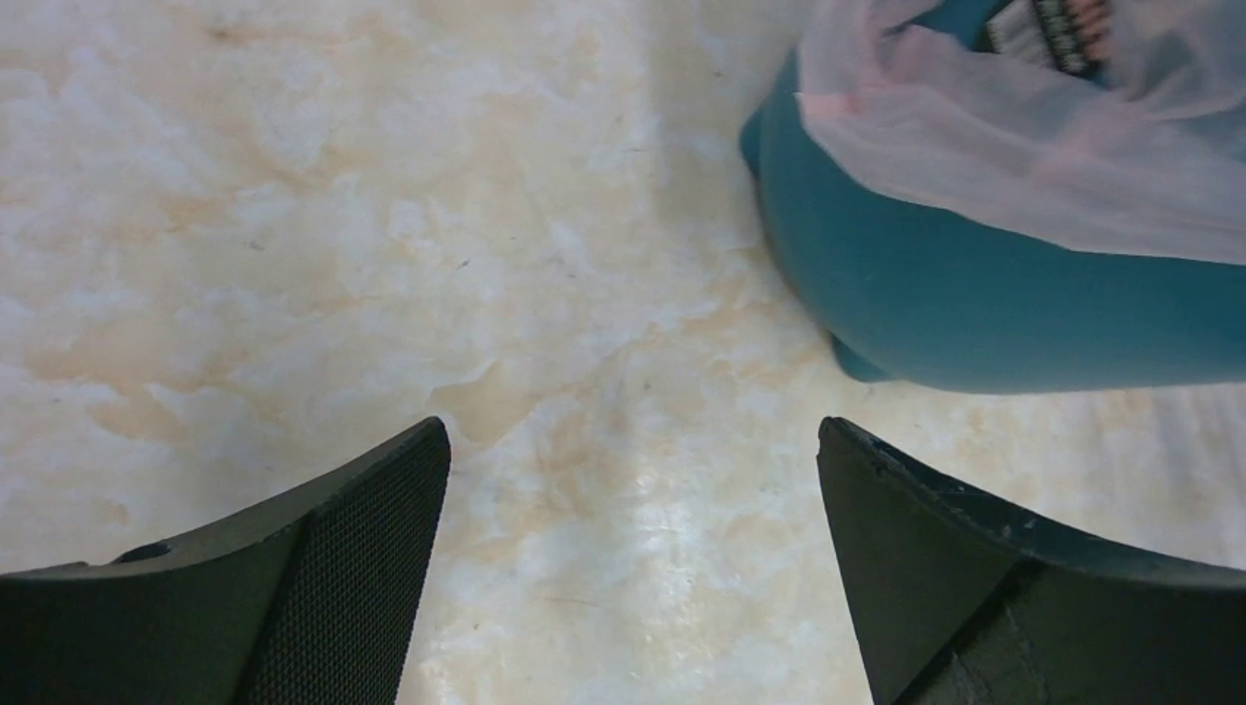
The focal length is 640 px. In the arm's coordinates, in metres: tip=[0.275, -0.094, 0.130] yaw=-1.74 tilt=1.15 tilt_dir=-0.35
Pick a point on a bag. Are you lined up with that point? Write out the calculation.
Bag: pixel (1096, 168)
Going straight down, the gripper lands at: (530, 465)
Gap right in the image ≈ 0.084 m
Gap up in the image ≈ 0.055 m
Image right, in the arm's axes = (cos(yaw), sin(yaw)) = (cos(-1.74), sin(-1.74)) = (-0.168, -0.986)
Image up, in the arm's axes = (-sin(yaw), cos(yaw)) = (0.986, -0.168)
Move = gap right × image right + gap up × image up = 0.084 × (-0.168, -0.986) + 0.055 × (0.986, -0.168) = (0.040, -0.092) m
Target = tip + move = (0.275, -0.094) + (0.040, -0.092) = (0.315, -0.186) m
Length of the move = √(0.040² + (-0.092)²) = 0.100 m
Lined up (within 0.02 m)? 0.100 ≥ 0.02, so no
